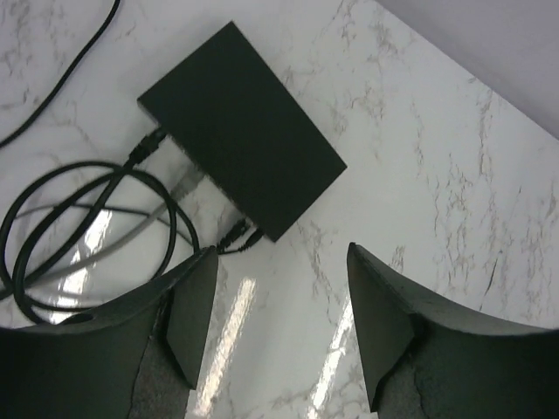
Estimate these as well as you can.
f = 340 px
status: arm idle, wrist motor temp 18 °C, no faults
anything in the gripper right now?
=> No, the jaws are open with nothing between them.
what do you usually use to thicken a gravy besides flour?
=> Cornstarch, mixed with cold water first
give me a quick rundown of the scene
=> A flat, dark rectangular box sits on a white marble-patterned surface with several cables running to it. Black and grey cable is looped on the left, and two dark gripper jaws show at the bottom. Light reflects off the surface in bright streaks.
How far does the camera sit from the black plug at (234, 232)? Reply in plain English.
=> 29.6 cm.
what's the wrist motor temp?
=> The wrist motor is at 18 °C.
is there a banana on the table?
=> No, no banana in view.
